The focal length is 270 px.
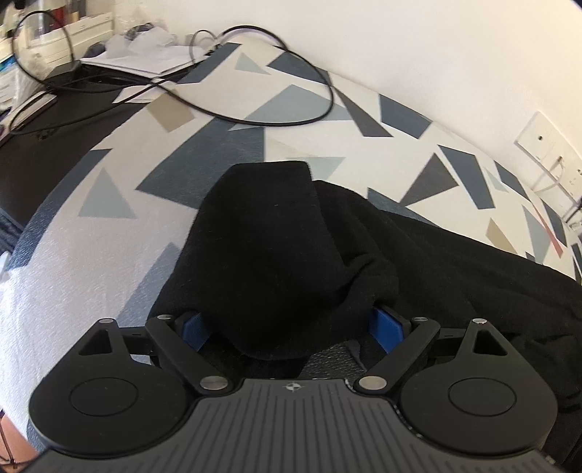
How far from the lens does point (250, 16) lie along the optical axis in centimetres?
35.8

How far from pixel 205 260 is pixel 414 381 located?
113mm

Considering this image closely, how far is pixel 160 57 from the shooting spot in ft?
1.10

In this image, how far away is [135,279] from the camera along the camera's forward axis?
159mm

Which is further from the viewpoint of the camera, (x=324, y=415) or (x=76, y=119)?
(x=76, y=119)

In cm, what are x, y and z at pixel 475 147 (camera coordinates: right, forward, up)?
(35.5, 41.3, 17.5)

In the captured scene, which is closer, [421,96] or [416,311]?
[416,311]

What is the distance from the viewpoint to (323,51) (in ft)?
1.27

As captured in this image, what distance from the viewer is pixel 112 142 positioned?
21.6cm

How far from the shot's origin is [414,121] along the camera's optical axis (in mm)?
384

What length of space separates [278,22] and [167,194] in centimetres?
38.8

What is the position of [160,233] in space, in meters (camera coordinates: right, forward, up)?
(-0.095, 0.181, 0.004)

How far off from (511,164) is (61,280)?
2.340 ft

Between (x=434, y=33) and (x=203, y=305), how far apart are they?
1.619 ft

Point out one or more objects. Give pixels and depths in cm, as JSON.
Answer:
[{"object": "patterned counter", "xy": [109, 254], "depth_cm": 16.2}, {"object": "black garment", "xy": [276, 254], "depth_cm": 14.5}]

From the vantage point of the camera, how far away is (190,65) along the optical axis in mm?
347

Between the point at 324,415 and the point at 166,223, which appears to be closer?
the point at 324,415

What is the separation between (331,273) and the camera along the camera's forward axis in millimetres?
141
